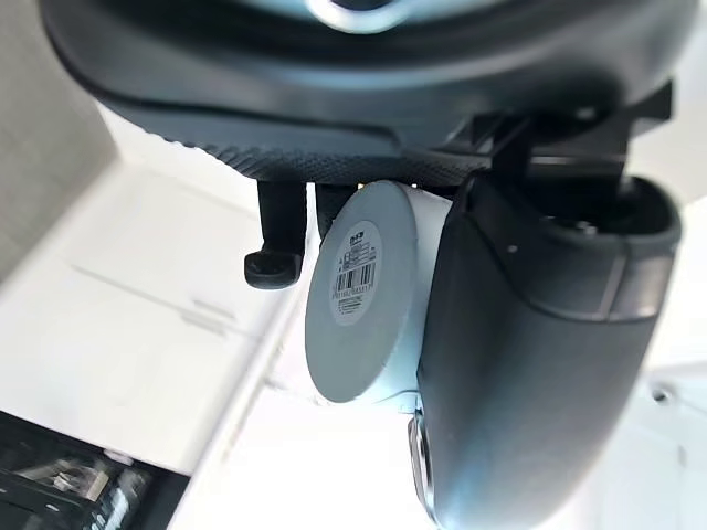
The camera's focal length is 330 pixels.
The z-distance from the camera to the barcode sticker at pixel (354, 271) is 9 centimeters.
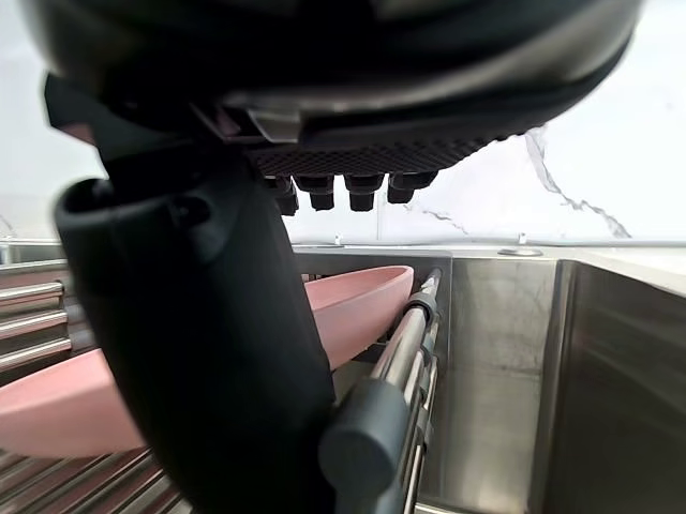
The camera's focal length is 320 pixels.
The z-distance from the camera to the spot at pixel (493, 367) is 23 centimeters.
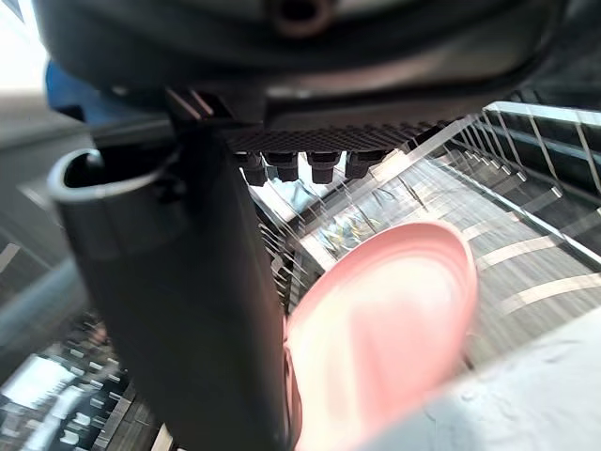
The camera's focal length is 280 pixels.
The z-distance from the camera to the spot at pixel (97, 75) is 4 centimeters.
